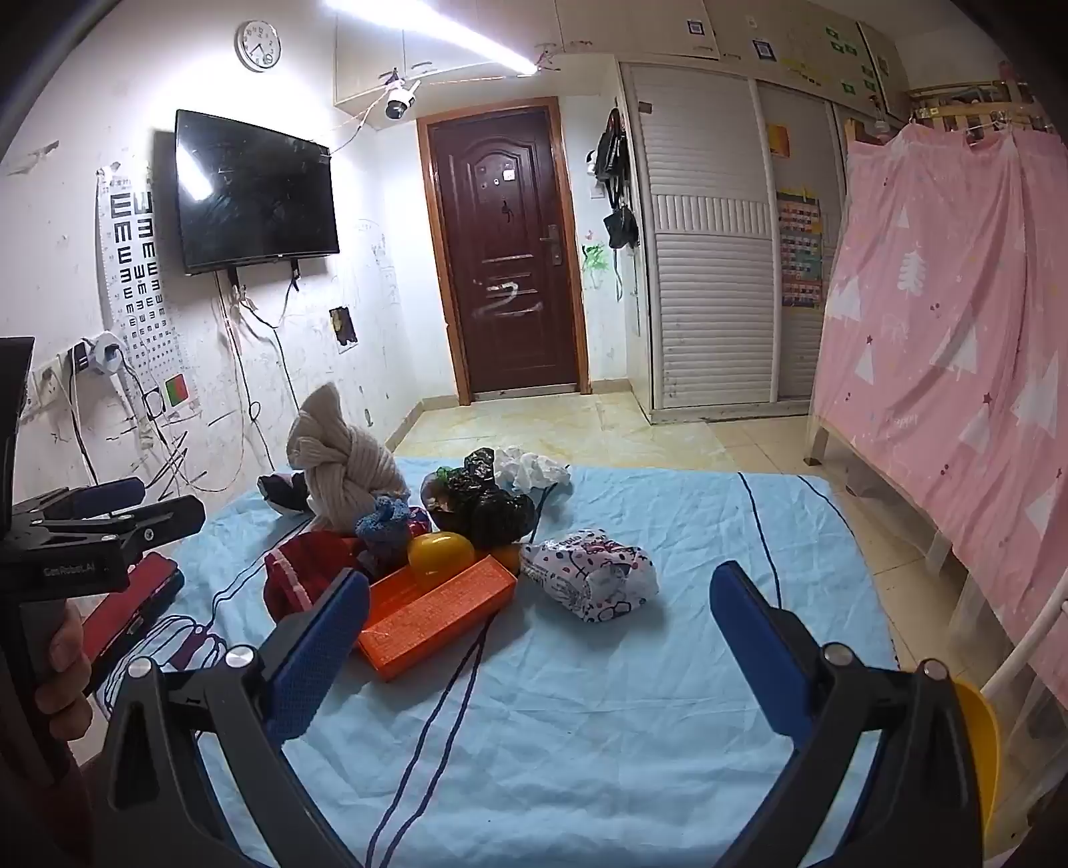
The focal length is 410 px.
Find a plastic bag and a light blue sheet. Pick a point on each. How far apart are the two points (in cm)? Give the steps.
Plastic bag: pixel (595, 577), depth ~ 20.9 cm
Light blue sheet: pixel (621, 742), depth ~ 14.5 cm
Gap in the image plane ~ 6.2 cm
Depth gap = 20.9 - 14.5 = 6.4 cm
Distance = sqrt(gap in the image plane**2 + depth gap**2) = sqrt(6.2**2 + 6.4**2) = 8.9 cm
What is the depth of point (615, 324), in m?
2.55
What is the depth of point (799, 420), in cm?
205.3
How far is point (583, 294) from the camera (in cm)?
246.9
